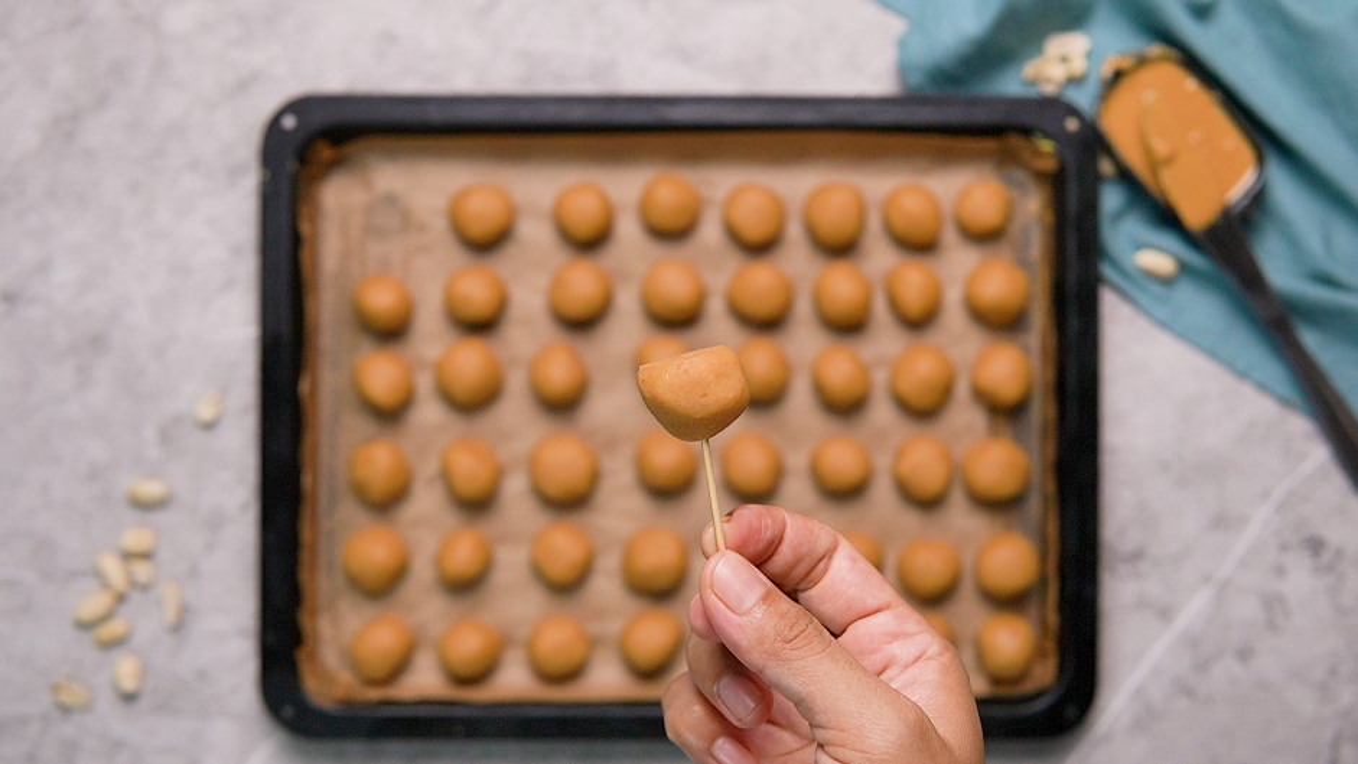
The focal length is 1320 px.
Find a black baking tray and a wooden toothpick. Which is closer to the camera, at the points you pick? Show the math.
Black baking tray: pixel (653, 119), depth ≈ 60.9 cm
Wooden toothpick: pixel (713, 497), depth ≈ 39.8 cm
Compare the depths: 39.8 < 60.9
Closer to the camera: wooden toothpick
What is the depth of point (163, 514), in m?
0.648
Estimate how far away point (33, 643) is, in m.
0.653
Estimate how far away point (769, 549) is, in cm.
46.8
